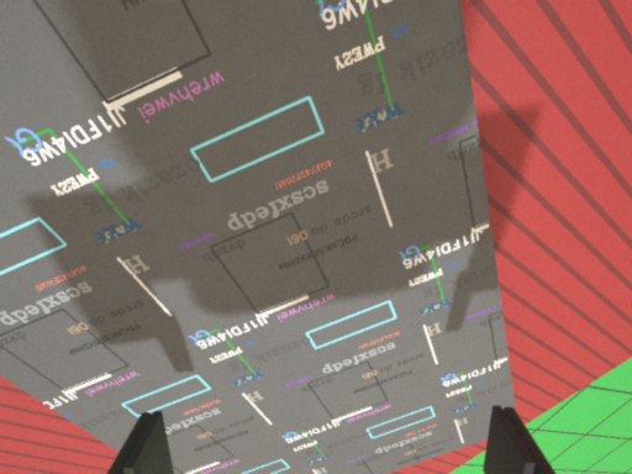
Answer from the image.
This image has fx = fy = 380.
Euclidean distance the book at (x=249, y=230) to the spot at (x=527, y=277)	94 mm
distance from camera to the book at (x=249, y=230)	84 mm
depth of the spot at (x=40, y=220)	76 mm
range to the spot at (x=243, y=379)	112 mm
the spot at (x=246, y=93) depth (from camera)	68 mm
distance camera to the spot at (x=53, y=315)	89 mm
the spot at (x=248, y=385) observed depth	114 mm
